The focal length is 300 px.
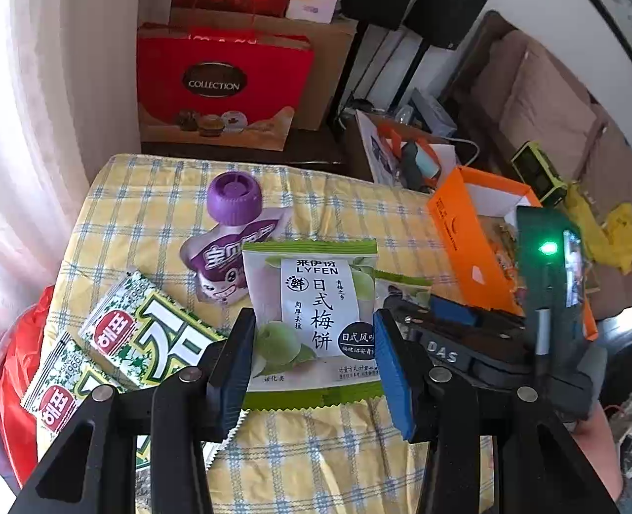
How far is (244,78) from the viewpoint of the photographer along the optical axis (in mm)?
457

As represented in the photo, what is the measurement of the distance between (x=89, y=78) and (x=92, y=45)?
0.126 feet

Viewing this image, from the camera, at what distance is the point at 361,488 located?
0.604 ft

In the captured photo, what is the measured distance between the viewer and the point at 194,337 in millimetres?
203

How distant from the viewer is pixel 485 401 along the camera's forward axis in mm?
68

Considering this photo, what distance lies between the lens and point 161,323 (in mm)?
202

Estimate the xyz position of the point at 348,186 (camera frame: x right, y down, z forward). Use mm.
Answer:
(38, -84, 353)

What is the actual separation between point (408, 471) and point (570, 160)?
4.019 ft

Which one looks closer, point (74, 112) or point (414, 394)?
point (414, 394)

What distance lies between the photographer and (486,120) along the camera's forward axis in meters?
0.78

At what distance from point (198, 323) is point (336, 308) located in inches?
5.27

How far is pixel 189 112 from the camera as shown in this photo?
1.612 ft

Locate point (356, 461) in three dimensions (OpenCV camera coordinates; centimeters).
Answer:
(3.2, 15.9, 19.6)

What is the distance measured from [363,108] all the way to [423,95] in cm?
26.7

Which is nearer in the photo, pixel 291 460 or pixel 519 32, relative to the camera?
pixel 291 460

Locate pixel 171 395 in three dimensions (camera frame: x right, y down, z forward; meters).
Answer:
(-0.036, 0.035, 0.065)

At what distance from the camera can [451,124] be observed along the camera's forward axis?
84.7cm

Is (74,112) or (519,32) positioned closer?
(74,112)

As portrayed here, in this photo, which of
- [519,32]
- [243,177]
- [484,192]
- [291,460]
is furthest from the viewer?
[519,32]

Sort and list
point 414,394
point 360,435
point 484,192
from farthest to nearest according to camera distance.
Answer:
point 484,192 → point 360,435 → point 414,394

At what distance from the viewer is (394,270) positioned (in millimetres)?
311

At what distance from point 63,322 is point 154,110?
0.44 m

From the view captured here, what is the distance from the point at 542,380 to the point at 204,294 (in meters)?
0.24
